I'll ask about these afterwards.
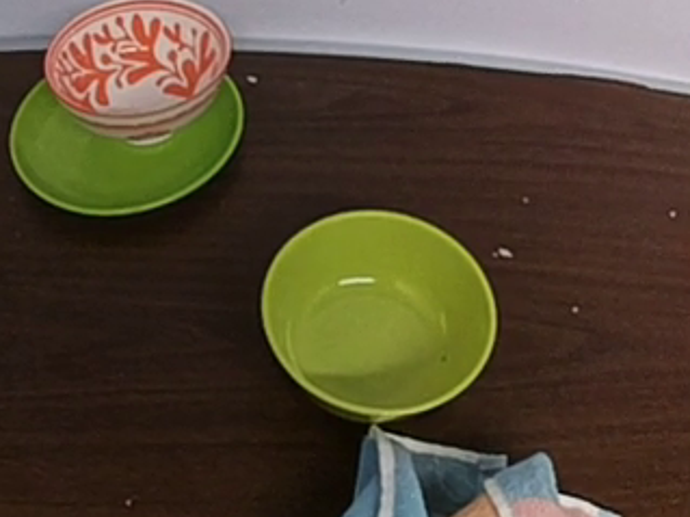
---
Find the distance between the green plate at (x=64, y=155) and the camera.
43.9 centimeters

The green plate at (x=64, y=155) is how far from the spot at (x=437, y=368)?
26.8 centimeters

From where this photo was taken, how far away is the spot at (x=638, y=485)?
35.8 centimeters

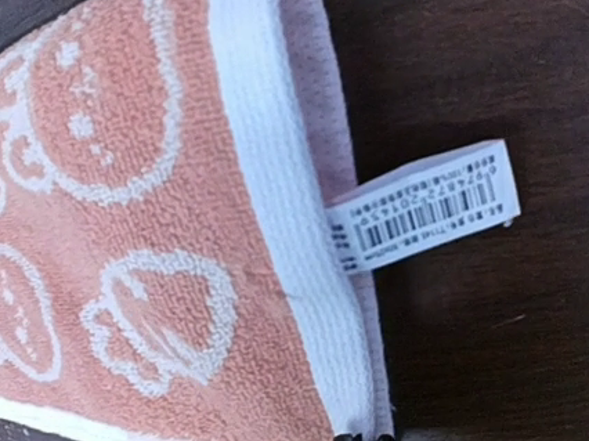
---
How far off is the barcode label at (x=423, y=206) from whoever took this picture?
8.0 centimeters

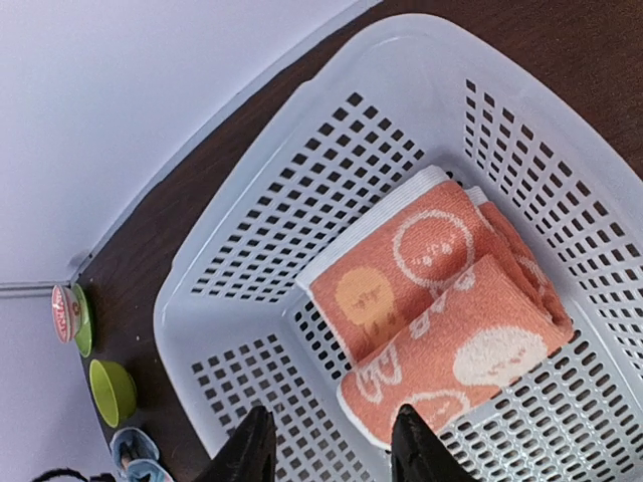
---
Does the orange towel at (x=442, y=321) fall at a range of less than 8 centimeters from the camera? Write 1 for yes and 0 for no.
0

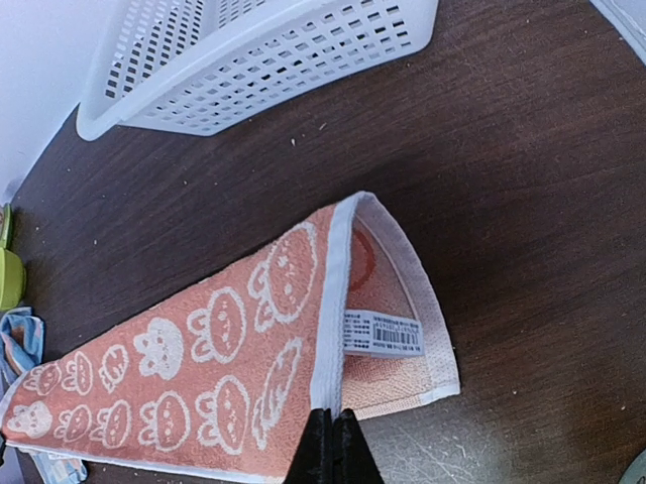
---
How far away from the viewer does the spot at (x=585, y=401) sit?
13.0 centimeters

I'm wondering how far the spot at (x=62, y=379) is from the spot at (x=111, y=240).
18.6 centimeters

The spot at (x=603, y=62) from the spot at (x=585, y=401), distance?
20.5 centimeters

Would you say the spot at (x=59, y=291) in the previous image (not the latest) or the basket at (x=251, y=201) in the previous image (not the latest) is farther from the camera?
the spot at (x=59, y=291) in the previous image (not the latest)

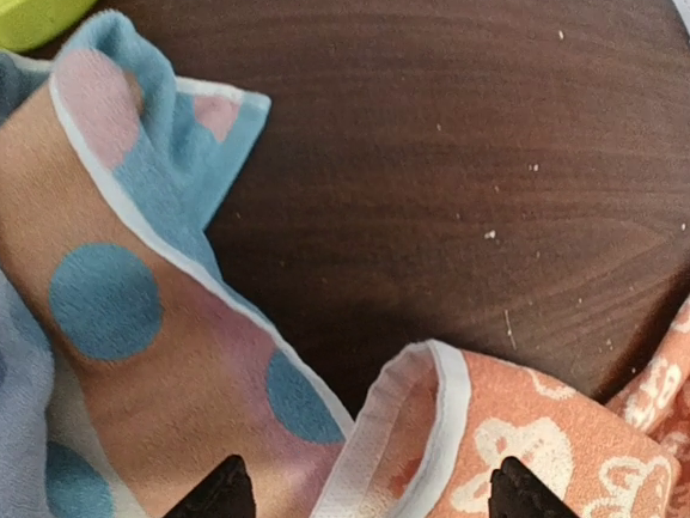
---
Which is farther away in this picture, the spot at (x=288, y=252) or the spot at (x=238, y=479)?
the spot at (x=288, y=252)

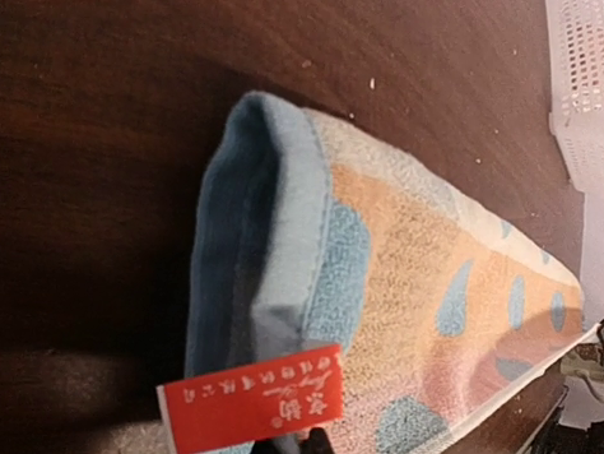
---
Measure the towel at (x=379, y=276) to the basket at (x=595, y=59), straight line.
44.9 centimeters

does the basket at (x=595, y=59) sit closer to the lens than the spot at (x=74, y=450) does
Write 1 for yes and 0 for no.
0

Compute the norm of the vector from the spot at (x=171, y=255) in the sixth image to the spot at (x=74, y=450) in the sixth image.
5.6 centimeters

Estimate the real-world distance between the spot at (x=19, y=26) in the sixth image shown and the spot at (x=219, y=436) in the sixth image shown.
9.6 centimeters

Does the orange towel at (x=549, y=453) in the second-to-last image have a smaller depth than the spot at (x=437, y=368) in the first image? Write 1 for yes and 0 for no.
1

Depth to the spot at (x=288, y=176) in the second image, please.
8.3 centimeters

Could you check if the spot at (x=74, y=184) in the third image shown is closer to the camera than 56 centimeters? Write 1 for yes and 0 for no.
1

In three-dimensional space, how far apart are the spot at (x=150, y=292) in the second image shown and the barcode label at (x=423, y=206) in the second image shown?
6.6 centimeters

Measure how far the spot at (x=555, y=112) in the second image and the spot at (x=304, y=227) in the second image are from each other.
5.2 centimeters

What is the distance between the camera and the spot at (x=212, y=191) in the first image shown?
44.5 centimeters

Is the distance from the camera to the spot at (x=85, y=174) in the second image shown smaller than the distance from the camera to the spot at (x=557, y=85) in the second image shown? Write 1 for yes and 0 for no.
0

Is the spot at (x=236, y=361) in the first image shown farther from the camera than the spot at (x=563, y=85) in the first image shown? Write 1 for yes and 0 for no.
0

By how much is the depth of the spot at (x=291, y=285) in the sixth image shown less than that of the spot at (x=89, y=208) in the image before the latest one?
2.3 centimeters

